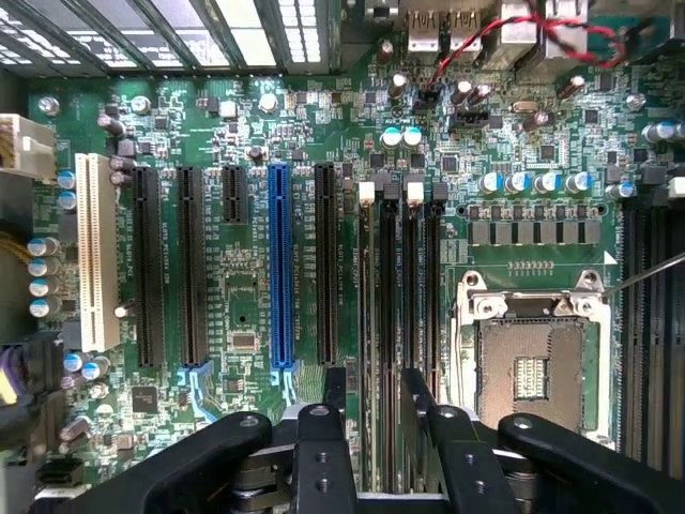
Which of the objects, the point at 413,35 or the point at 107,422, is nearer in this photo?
the point at 413,35

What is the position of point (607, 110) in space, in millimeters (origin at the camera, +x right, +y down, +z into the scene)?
(125, -71, 195)

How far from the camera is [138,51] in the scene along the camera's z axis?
0.562 ft

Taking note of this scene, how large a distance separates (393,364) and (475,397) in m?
0.043

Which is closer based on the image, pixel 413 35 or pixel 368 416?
pixel 413 35

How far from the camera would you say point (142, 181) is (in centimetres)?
18.5

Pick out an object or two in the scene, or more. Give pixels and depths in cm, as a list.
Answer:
- ram [373,322]: 19.6 cm
- empty processor socket [530,369]: 19.8 cm

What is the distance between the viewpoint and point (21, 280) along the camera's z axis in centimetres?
19.2

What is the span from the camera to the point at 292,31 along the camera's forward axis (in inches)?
6.04

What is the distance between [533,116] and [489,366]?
0.116 metres

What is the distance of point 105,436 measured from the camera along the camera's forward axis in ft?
0.649

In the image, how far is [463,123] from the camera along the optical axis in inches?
7.32

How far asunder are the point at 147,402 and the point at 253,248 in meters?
0.088

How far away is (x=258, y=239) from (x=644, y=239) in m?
0.181

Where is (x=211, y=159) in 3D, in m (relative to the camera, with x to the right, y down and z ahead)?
(-0.060, -0.048, 0.194)

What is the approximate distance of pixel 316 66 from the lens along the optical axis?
18.6cm

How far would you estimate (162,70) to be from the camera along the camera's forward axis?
188 millimetres
